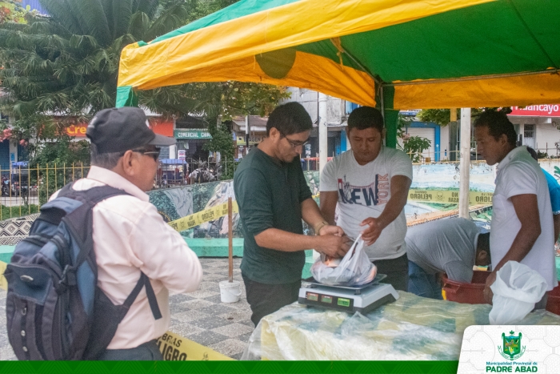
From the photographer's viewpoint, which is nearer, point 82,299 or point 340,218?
point 82,299

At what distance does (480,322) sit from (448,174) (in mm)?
6397

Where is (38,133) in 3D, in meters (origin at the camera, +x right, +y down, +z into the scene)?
(-7.56, -1.67, 14.71)

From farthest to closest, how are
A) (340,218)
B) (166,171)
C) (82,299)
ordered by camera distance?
(166,171), (340,218), (82,299)

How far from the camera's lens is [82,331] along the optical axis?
146 centimetres

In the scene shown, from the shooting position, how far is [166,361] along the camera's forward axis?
65.1 inches

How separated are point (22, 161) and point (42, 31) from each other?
407 inches

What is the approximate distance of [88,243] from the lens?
1471 millimetres

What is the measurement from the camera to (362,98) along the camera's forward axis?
4105mm

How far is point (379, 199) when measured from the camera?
9.30 ft

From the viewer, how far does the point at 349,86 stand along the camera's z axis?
391 centimetres

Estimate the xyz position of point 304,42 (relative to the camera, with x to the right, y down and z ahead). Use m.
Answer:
(0.11, -0.64, 2.09)

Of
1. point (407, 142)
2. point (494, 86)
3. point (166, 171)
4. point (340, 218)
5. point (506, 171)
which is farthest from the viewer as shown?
point (166, 171)

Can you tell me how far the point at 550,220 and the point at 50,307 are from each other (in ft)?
7.98

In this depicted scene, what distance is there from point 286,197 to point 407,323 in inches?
35.4

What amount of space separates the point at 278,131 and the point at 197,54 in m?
0.62

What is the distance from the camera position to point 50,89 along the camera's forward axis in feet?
50.1

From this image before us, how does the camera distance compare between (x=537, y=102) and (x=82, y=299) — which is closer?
(x=82, y=299)

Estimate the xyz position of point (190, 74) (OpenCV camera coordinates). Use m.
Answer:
(-0.54, -0.68, 2.85)

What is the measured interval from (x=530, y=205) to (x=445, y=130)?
2516 centimetres

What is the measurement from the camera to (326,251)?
2254mm

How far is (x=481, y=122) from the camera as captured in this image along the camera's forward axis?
279cm

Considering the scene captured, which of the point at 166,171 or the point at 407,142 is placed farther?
the point at 166,171
